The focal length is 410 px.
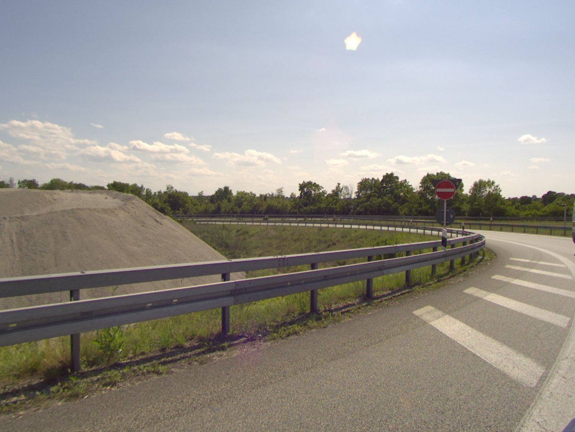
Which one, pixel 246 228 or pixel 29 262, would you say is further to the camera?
pixel 246 228

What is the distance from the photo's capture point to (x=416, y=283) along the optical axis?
10434 mm

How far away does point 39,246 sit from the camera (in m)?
30.0

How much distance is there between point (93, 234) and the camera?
109 ft

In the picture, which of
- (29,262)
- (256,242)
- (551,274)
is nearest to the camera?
(551,274)

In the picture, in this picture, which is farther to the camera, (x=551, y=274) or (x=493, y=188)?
(x=493, y=188)

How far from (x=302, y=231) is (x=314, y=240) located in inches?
296

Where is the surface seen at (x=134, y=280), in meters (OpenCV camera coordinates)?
(-11.91, 4.83, 31.07)

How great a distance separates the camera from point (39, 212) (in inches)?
1542

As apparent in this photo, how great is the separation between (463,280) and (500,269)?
3.06 m

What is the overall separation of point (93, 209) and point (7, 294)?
11.2m

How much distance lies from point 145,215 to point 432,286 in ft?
120

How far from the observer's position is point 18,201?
39198 mm

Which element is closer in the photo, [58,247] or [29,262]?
[29,262]

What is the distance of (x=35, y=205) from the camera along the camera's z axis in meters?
39.9

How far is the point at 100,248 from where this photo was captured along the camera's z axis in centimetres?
3218

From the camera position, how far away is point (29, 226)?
31320mm

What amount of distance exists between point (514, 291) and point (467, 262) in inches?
255

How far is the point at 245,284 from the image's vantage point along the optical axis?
39039mm

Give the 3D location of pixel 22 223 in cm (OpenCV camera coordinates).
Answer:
(-2122, 55, 3137)

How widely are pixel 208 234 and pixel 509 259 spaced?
2189 inches

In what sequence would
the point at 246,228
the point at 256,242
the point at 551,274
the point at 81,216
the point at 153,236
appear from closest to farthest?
the point at 551,274 → the point at 81,216 → the point at 153,236 → the point at 256,242 → the point at 246,228

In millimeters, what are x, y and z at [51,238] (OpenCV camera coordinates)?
(-18559, 1741, 31045)
